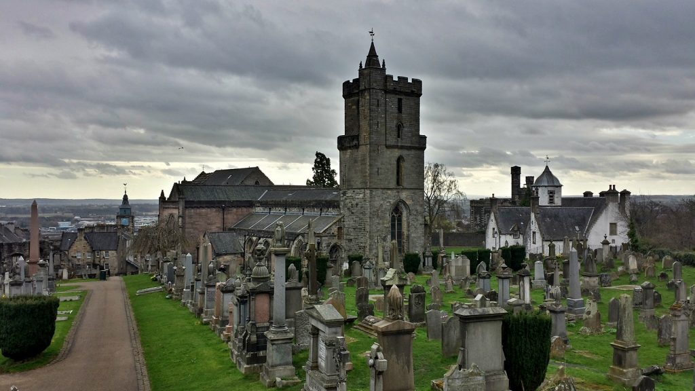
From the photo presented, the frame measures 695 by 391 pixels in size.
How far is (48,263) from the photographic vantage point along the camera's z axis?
117ft

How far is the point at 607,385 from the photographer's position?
1100cm

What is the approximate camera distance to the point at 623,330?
1111cm

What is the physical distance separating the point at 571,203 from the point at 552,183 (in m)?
3.19

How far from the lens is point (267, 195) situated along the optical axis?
5141 centimetres

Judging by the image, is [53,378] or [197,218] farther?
[197,218]

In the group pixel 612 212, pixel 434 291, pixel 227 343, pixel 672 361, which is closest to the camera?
pixel 672 361

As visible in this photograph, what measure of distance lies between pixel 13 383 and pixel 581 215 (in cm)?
4213

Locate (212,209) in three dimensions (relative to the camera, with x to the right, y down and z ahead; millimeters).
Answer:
(-12286, 1269, 46500)

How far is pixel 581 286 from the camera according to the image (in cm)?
2228

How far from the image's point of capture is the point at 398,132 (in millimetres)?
35750

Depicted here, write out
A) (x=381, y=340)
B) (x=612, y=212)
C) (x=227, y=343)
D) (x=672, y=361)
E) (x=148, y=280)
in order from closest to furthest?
(x=381, y=340) < (x=672, y=361) < (x=227, y=343) < (x=148, y=280) < (x=612, y=212)

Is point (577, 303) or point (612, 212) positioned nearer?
point (577, 303)

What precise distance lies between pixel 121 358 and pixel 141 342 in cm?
193

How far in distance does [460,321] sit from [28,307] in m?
12.3

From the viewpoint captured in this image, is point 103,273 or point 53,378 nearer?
point 53,378

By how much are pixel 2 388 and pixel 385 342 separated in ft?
33.3

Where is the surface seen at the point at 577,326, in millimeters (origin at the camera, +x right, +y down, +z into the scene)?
(7561, 4300, 16781)

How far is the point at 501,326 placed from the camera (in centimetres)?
1008

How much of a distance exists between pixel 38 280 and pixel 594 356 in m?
23.0

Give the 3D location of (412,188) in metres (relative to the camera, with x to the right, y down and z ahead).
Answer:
(4.66, -0.51, 36.31)

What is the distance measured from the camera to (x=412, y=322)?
55.1 feet

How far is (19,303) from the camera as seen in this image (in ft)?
47.8
